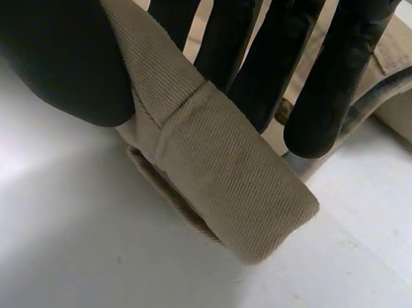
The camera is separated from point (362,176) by 0.23 m.
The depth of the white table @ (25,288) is 0.12 m.
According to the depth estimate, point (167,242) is 0.15 m from the camera.
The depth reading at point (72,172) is 0.15 m.
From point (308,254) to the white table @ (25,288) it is 0.12 m.
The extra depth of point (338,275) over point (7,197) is 0.03 m.
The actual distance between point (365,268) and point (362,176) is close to 0.06 m.
